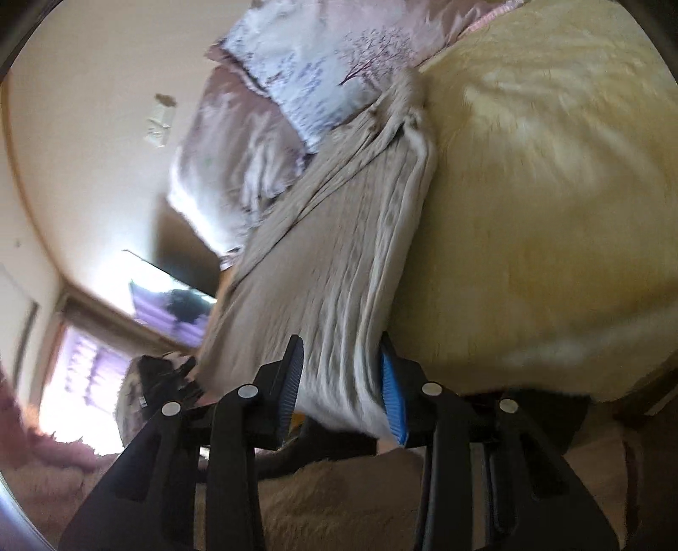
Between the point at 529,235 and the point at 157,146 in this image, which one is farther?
the point at 157,146

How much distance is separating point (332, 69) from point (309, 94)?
0.222ft

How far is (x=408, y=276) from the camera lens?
5.66 inches

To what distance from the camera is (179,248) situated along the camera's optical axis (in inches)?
41.88

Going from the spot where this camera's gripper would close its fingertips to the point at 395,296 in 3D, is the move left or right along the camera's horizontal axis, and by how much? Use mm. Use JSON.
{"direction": "right", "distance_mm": 32}

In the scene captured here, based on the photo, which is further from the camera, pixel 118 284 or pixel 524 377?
pixel 118 284

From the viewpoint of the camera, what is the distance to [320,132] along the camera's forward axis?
41.4 centimetres

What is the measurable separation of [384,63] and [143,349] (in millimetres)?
3455

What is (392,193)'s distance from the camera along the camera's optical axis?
17.9cm

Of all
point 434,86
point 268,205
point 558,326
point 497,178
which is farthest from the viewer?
point 268,205

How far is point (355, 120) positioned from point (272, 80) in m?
0.203

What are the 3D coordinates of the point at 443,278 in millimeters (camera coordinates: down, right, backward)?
(1, 52, -122)

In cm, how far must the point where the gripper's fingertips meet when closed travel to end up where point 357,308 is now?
2.9

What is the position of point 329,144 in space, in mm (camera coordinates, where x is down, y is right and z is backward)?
(-223, -14, -409)

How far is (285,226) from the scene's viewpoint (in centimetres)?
37.8

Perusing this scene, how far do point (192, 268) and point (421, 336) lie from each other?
1325 millimetres

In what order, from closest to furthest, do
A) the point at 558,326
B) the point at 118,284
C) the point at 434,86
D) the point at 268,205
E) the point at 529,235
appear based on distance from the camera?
the point at 558,326 → the point at 529,235 → the point at 434,86 → the point at 268,205 → the point at 118,284

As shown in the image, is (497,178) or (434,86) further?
(434,86)

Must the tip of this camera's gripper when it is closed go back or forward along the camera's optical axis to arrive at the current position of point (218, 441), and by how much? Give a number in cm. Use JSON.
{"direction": "back", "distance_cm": 7.6}

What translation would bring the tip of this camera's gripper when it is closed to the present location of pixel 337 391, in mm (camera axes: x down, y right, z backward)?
(29, -2, -8)

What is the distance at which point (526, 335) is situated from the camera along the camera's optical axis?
7.6cm

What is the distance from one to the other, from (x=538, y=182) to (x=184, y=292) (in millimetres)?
1334

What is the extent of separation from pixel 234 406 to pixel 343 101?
0.428 m

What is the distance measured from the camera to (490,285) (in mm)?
98

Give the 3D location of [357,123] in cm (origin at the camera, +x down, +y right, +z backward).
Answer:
(-22.5, 2.8, -34.1)

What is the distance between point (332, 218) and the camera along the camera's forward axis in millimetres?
254

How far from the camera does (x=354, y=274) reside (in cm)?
17.5
